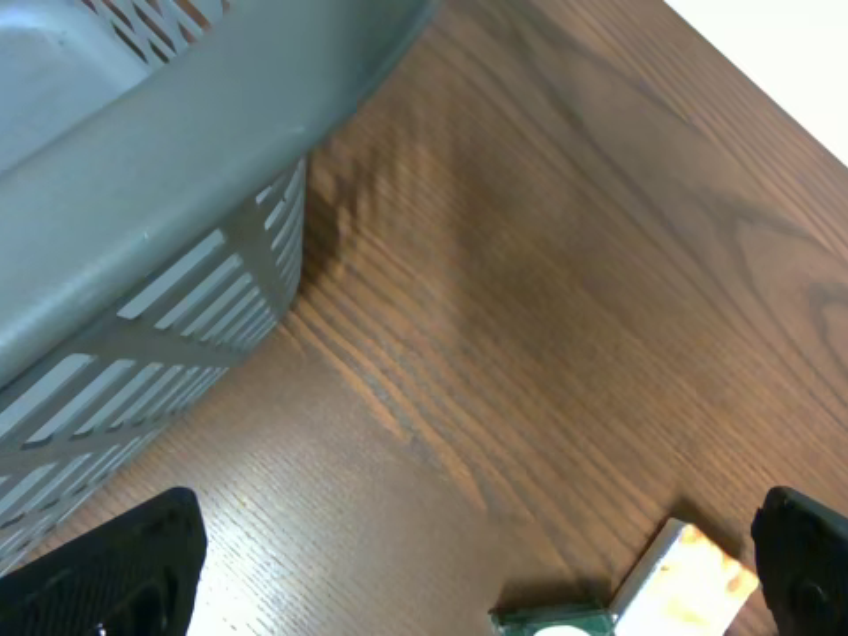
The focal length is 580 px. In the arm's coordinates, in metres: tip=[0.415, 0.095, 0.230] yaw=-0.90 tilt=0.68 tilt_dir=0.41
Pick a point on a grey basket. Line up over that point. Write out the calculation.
Grey basket: at (103, 246)
Spot straight below the gripper: (385, 459)
Offset right in the picture ≈ -0.054 m
Offset up in the picture ≈ 0.039 m
Picture right, in the arm's axes = (cos(yaw), sin(yaw)) = (cos(-0.90), sin(-0.90)) = (0.622, -0.783)
Picture up, in the arm's axes = (-sin(yaw), cos(yaw)) = (0.783, 0.622)
Move = offset right · picture right + offset up · picture up = -0.054 · (0.622, -0.783) + 0.039 · (0.783, 0.622) = (-0.003, 0.067) m
New position = tip + move = (0.415, 0.095) + (-0.003, 0.067) = (0.412, 0.162) m
Length of the move = √((-0.003)² + 0.067²) = 0.067 m
Lined up to begin with (within 0.02 m)? 0.067 ≥ 0.02, so no
